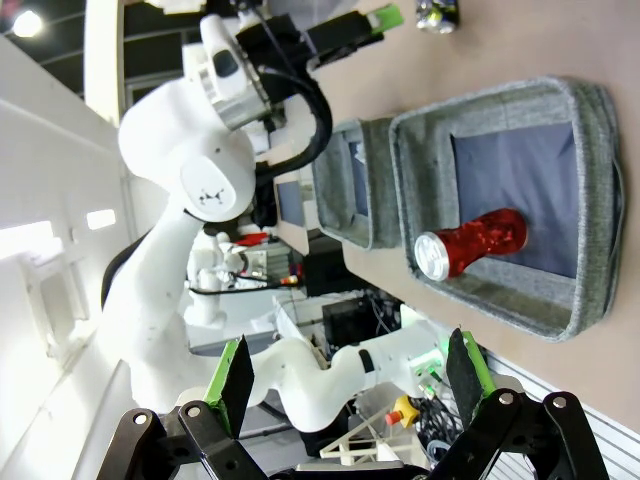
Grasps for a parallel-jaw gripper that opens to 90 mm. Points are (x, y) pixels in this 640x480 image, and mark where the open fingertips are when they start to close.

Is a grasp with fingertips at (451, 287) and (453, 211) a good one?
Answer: Yes

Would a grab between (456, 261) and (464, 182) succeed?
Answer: No

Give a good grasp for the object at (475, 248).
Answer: [[446, 217], [461, 284]]

